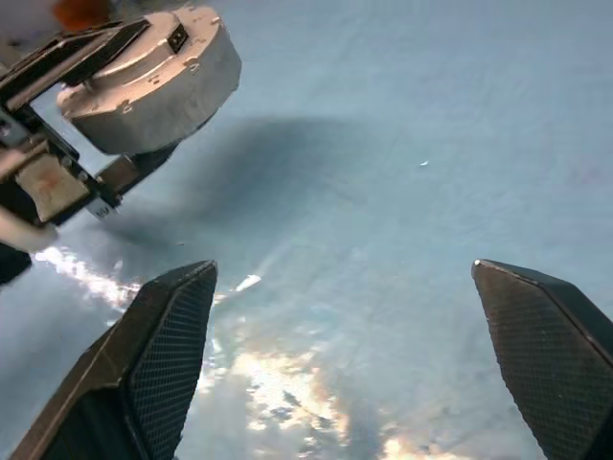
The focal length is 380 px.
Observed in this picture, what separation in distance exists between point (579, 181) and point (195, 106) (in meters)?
0.17

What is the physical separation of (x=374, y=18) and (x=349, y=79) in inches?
3.58

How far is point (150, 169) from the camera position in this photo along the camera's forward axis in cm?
21.7

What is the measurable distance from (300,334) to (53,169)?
0.434 feet

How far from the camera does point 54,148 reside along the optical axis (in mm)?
164

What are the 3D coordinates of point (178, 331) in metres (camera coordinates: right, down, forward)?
(-0.025, 0.020, 0.076)

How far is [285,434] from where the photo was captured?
0.15 metres

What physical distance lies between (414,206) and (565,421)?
135 mm

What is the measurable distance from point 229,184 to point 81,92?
0.379 ft

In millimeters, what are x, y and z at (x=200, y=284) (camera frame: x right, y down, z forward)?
(-25, 13, 92)

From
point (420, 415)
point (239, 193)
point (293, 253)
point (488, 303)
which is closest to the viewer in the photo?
point (488, 303)

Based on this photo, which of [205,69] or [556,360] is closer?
[556,360]

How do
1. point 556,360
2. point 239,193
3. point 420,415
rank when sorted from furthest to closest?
point 239,193
point 420,415
point 556,360

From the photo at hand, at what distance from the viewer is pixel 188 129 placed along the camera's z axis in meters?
0.18

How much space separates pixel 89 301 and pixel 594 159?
11.63 inches

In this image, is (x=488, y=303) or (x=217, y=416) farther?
(x=217, y=416)

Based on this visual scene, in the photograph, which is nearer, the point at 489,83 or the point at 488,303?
the point at 488,303

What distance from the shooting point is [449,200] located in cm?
18.6

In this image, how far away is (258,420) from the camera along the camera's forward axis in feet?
0.52

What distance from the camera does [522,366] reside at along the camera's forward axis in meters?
0.08

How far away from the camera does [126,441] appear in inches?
2.43

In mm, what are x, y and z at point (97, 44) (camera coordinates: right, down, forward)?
(-92, -84, 168)

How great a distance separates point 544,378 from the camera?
73 millimetres
